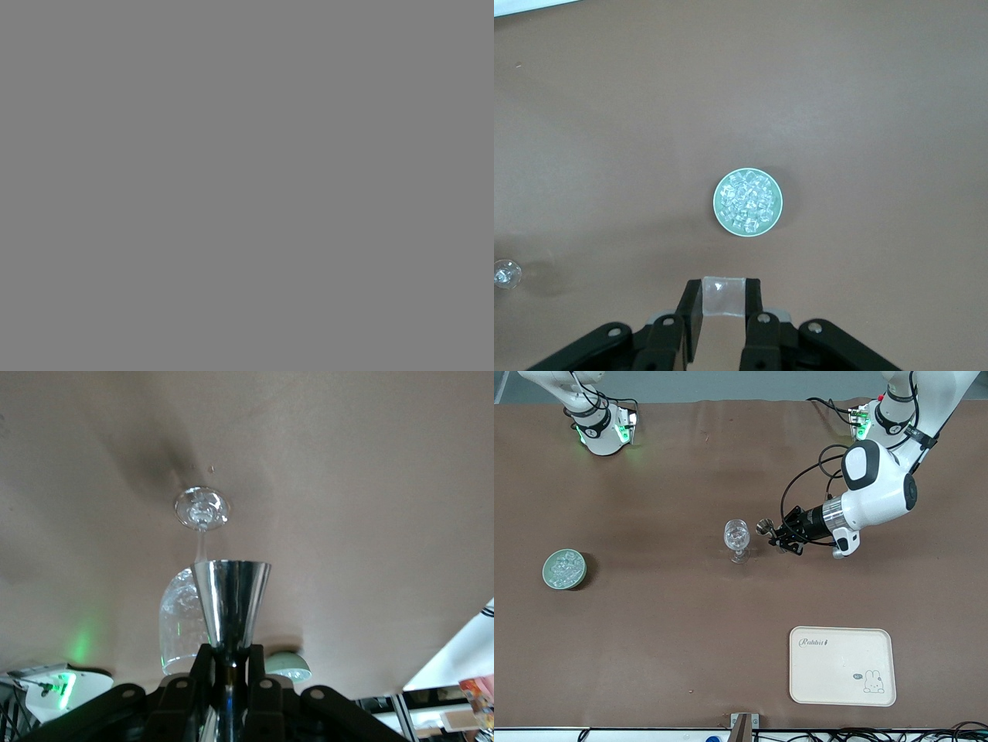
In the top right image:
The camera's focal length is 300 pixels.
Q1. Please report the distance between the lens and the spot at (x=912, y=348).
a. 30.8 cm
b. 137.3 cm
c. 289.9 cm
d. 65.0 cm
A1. d. 65.0 cm

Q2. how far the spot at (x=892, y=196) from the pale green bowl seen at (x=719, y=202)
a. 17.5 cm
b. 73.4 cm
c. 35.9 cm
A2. c. 35.9 cm

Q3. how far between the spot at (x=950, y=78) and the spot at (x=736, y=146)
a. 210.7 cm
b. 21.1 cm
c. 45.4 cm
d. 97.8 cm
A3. c. 45.4 cm

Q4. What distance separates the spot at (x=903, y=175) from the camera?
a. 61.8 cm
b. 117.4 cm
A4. a. 61.8 cm

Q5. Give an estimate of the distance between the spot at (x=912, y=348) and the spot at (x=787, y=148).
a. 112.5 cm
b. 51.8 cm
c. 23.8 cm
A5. b. 51.8 cm

